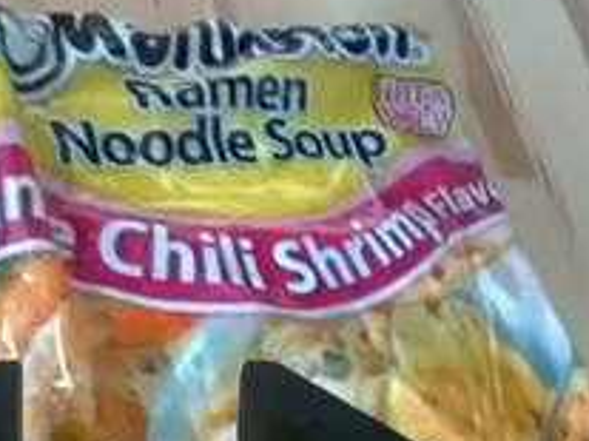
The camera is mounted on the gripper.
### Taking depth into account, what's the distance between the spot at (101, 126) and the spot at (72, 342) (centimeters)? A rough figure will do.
4

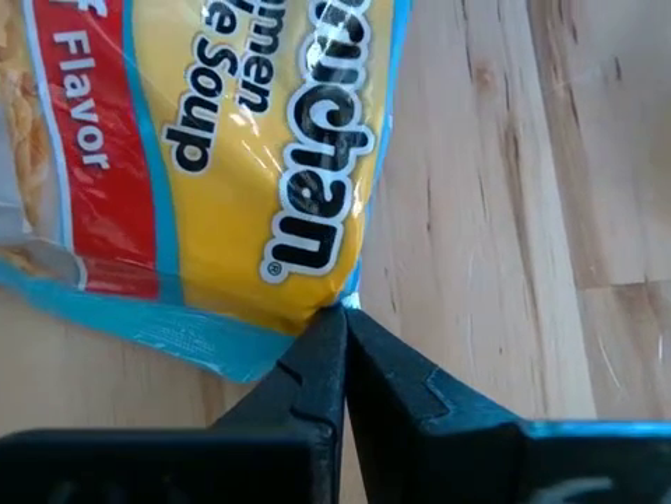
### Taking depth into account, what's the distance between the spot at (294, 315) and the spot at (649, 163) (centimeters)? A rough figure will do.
10

